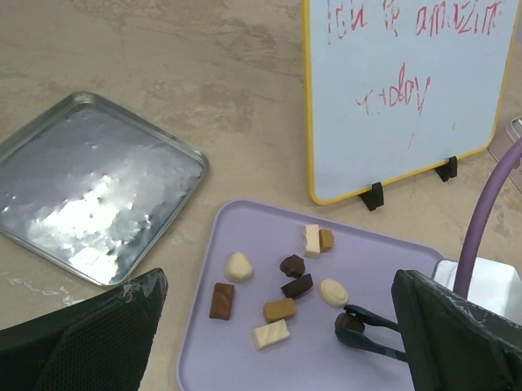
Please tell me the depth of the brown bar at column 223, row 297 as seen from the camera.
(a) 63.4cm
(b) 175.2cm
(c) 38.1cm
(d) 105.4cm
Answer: c
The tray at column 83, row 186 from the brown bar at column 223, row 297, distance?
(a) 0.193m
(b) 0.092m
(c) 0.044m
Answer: a
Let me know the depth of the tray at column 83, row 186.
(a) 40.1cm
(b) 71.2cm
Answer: a
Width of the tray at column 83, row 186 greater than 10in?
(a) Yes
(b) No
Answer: b
